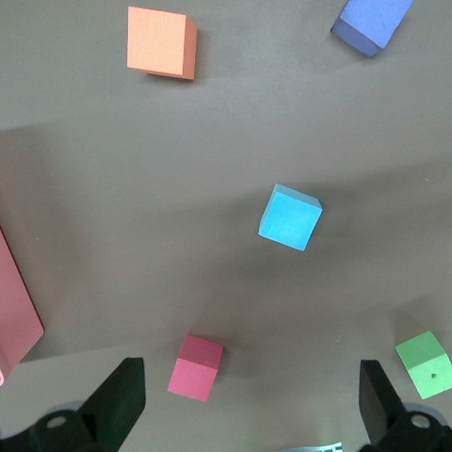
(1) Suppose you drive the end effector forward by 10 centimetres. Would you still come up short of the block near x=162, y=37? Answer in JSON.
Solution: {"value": true}
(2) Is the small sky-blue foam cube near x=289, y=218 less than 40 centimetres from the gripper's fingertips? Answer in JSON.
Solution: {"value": true}
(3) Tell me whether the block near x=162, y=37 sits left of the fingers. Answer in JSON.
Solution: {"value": true}
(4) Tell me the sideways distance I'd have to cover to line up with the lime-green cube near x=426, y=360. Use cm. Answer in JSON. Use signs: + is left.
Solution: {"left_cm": -22.2}
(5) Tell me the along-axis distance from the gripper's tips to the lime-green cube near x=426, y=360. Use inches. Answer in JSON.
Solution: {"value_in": 13.4}
